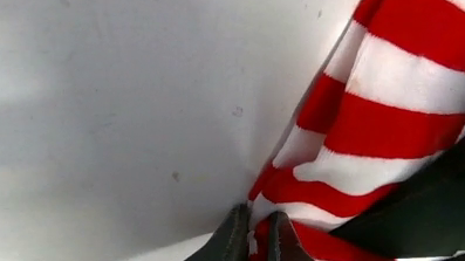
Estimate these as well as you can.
After a 6 cm push forward along its pointing axis, is the end effector still shy of the socks near <433, 34>? Answer: No
left or right for the socks near <433, 34> Answer: Right
